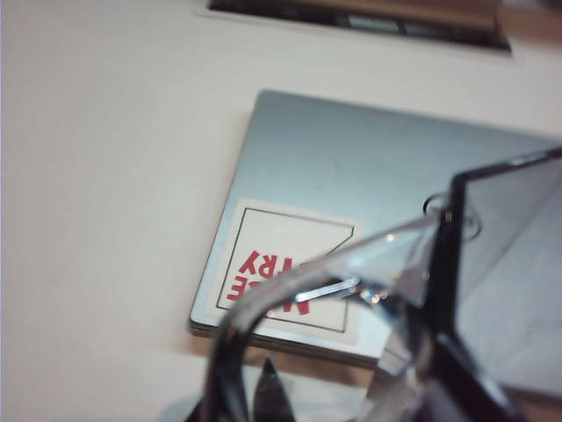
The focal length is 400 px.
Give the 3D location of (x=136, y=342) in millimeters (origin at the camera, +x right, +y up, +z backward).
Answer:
(-88, -76, -233)

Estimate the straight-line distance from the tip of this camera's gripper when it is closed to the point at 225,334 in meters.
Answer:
0.139

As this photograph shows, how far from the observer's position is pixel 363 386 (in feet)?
0.761

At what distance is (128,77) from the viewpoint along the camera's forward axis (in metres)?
0.386

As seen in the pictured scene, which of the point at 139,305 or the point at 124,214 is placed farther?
the point at 124,214

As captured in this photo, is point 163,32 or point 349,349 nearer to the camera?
point 349,349

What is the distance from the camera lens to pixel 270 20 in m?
0.480

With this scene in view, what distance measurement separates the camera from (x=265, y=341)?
23.0 cm

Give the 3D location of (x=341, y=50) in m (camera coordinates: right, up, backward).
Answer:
(0.060, 0.183, -0.454)

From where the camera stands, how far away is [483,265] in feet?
0.874

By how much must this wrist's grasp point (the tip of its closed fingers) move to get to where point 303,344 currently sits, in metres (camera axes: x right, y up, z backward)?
(0.018, -0.037, -0.131)

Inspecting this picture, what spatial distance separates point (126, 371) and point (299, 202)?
5.90 inches

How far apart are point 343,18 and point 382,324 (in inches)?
16.11

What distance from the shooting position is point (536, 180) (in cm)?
32.3

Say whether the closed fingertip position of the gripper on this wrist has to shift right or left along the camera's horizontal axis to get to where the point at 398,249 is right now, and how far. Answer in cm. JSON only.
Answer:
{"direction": "right", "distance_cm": 8.3}

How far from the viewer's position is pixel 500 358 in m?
0.231

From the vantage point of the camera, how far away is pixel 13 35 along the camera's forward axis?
41.2 centimetres

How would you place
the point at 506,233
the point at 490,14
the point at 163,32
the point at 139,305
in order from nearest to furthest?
the point at 139,305 < the point at 506,233 < the point at 163,32 < the point at 490,14

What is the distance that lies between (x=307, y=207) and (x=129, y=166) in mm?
147

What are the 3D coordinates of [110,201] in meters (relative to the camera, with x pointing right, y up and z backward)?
(-0.131, 0.008, -0.294)

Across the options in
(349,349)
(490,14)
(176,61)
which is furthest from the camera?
(490,14)

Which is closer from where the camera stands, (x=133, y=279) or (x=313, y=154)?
(x=133, y=279)

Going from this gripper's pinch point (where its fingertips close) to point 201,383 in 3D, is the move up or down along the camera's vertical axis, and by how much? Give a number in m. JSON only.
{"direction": "down", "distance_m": 0.058}

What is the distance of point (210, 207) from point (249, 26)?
0.887 ft

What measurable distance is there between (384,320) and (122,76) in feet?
1.075

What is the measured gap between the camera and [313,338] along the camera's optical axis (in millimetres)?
227

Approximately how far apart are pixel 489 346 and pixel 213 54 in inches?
14.45
